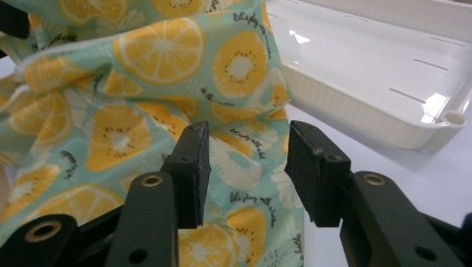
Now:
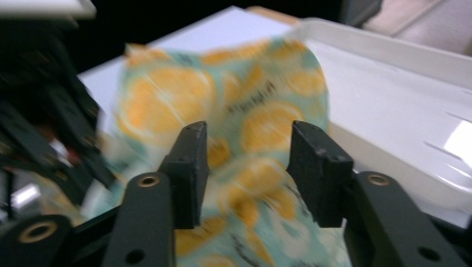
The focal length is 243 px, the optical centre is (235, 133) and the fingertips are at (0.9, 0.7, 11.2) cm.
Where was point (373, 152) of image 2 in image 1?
[334, 97]
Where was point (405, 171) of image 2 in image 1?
[366, 114]
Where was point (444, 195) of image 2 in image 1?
[404, 135]
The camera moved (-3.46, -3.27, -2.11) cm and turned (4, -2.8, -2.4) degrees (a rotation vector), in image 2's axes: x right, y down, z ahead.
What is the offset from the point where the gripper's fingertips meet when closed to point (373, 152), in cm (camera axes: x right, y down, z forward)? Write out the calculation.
Match in image 1: (334, 97)
Lens distortion: small
With the camera's turn undone = (334, 97) rotated by (-4, 2.8, 2.4) degrees = (348, 118)
Shift in y = 118 - 152 = -34 px
Pixels from centre = 118 - 133 = -15 px
Depth = (focal length × move down - pixels from centre × move ahead) / shift = (243 × (-3.27) - (-15) × (-2.11)) / (-34) = (-794.61 - 31.65) / (-34) = -826.26 / (-34) = 24.3 cm
Right of the camera = (x - centre x) × depth / focal length = (373 - 235) × 24.3 / 243 = 13.8 cm
Down from the camera = (y - centre y) × depth / focal length = (152 - 133) × 24.3 / 243 = 1.9 cm
Offset = (right, down, depth) - fingertips = (13.8, 1.9, 24.3) - (0.9, 0.7, 11.2) = (12.9, 1.2, 13.1) cm
Would the fingertips close on that exact spot? no
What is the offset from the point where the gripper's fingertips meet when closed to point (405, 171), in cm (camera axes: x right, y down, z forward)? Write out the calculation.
Match in image 1: (366, 114)
Lens distortion: small
With the camera's turn undone = (366, 114) rotated by (-4, 2.8, 2.4) degrees = (382, 137)
Shift in y = 137 - 171 = -34 px
Pixels from centre = 137 - 133 = 4 px
Depth = (focal length × move down - pixels from centre × move ahead) / shift = (243 × (-3.27) - 4 × (-2.11)) / (-34) = (-794.61 - (-8.44)) / (-34) = -786.17 / (-34) = 23.1 cm
Right of the camera ≈ 16.4 cm
Down from the camera ≈ 3.7 cm
Offset = (right, down, depth) - fingertips = (16.4, 3.7, 23.1) - (0.9, 0.7, 11.2) = (15.5, 3.0, 11.9) cm
Would the fingertips close on that exact spot? no
